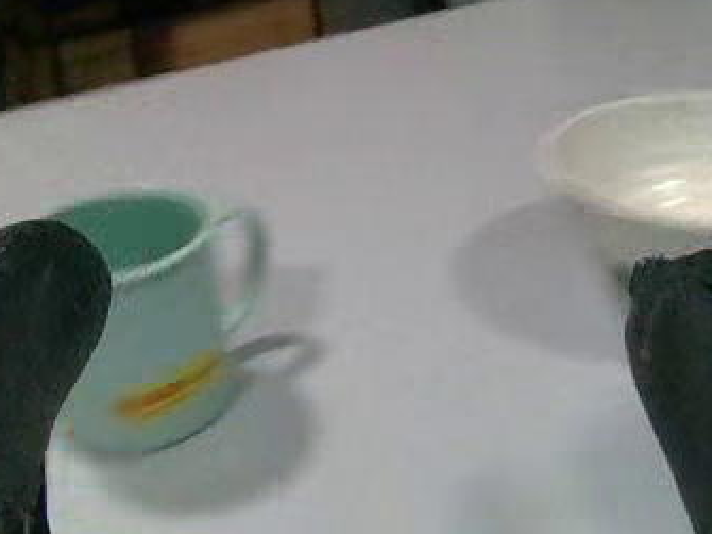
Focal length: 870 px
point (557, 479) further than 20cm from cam Yes
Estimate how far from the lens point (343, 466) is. Approximately 32.4cm
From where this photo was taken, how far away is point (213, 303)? Approximately 32.2cm
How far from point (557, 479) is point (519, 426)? Approximately 3.0cm
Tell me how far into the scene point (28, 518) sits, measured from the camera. Approximately 8.0cm
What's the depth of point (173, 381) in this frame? Approximately 31.5cm
